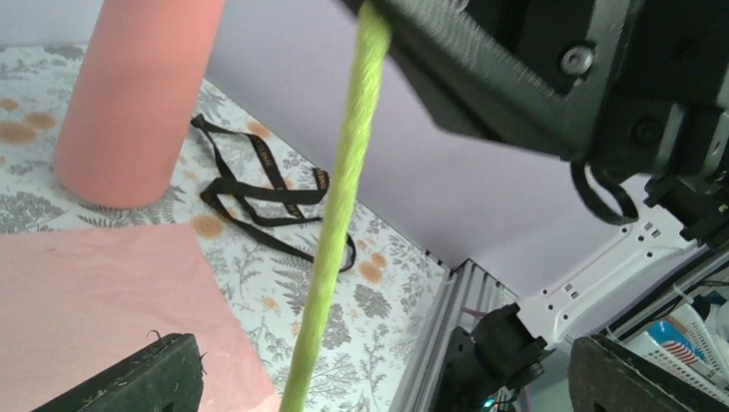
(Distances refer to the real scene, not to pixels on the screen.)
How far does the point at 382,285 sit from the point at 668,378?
1.983ft

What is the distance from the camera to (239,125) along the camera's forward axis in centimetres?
77.7

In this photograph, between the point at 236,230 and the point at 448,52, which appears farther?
the point at 236,230

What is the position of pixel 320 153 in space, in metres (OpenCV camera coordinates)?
(-0.091, -0.109, 0.890)

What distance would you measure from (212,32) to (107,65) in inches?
3.99

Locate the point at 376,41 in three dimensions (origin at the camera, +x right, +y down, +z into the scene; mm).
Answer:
(3, -34, 90)

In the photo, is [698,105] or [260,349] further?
[260,349]

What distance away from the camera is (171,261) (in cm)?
49.5

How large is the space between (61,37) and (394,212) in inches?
24.85

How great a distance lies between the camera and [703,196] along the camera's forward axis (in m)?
0.412

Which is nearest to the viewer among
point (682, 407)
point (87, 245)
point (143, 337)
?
point (682, 407)

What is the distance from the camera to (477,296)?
0.780 meters

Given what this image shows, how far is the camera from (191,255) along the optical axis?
0.516m

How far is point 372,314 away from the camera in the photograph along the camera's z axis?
0.606 m

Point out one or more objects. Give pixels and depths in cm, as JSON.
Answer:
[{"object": "black ribbon", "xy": [264, 179], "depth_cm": 70.2}, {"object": "salmon-pink vase", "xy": [139, 83], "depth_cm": 41.5}]

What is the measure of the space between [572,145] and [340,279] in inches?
21.04

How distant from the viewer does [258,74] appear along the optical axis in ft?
2.872

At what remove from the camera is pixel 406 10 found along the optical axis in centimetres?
8.7
